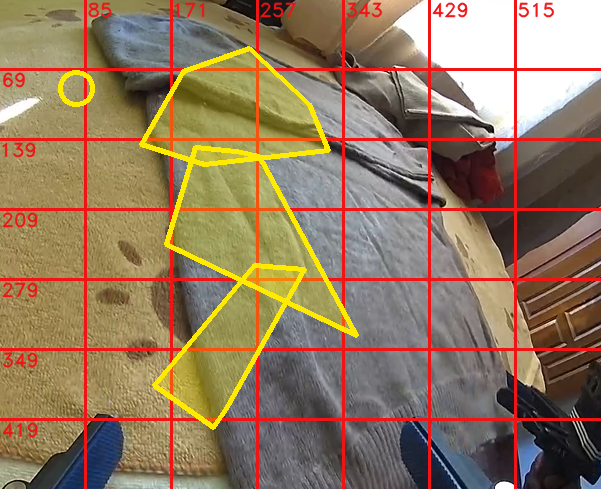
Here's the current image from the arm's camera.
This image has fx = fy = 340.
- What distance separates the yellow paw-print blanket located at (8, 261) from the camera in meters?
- Roughly 0.098 m.
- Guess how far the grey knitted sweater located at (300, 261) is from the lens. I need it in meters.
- Roughly 0.197 m.
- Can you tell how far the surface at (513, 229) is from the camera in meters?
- Roughly 1.021 m.
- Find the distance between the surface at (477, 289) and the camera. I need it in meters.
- Roughly 0.419 m.
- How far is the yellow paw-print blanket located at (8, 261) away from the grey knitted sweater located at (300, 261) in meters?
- Roughly 0.151 m.
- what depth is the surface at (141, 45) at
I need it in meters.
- Roughly 0.229 m.
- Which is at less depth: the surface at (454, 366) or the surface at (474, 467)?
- The surface at (474, 467).
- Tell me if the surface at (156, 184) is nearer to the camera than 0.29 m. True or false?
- True.
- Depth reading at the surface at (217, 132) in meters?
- Roughly 0.223 m.
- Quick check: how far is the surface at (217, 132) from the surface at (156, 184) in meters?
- Roughly 0.073 m.
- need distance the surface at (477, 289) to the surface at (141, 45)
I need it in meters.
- Roughly 0.468 m.
